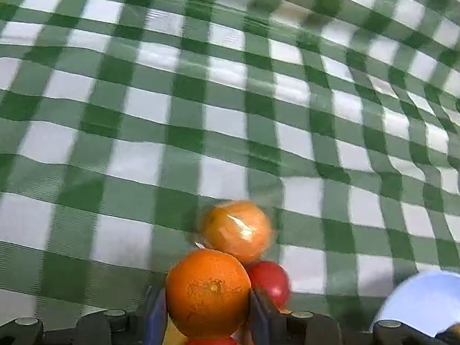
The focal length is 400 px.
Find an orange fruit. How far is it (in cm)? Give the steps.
Location: (207, 285)
Edge pixels: (208, 249), (208, 338)
Span in pixels = 338 − 249 = 89 px
Real span ≈ 3.0 cm
Distance = focal length × real span / span in pixels = 400 × 3.0 / 89 = 13.5 cm
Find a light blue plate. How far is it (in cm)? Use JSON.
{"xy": [438, 300], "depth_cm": 27.0}
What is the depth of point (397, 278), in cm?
28.1
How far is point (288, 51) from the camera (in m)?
0.39
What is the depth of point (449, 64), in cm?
42.0
